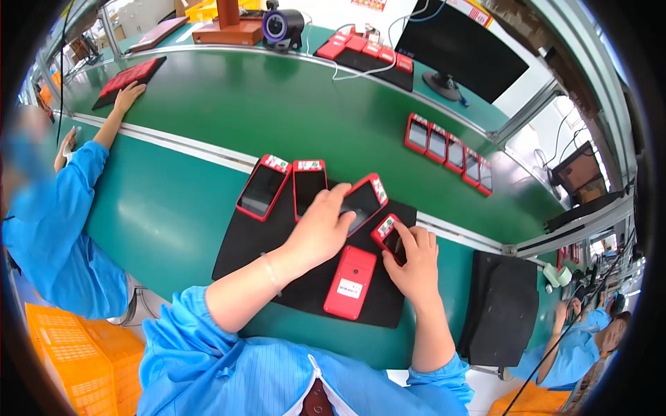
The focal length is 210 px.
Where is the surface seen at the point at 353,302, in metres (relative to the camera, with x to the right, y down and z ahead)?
(0.045, 0.163, 0.326)

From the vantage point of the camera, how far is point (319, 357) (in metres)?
0.218

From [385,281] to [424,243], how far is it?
9.7cm

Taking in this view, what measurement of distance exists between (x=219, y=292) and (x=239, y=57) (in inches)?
36.67

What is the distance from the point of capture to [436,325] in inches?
10.68

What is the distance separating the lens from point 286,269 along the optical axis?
0.819 feet

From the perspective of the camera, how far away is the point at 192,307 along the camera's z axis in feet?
0.677

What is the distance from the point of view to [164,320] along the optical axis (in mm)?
174

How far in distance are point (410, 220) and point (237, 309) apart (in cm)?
36.0

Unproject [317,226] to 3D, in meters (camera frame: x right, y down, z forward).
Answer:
(-0.012, 0.028, 0.278)

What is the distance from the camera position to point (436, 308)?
0.921ft

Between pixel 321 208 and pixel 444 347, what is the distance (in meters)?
0.316

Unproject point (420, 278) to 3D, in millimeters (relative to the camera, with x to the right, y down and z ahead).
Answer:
(148, 116, 296)

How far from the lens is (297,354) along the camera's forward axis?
21.1 centimetres

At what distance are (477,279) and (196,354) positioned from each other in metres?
0.543

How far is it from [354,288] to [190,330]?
10.23 inches

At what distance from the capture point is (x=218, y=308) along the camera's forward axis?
22.0cm

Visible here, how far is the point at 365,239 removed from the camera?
386mm
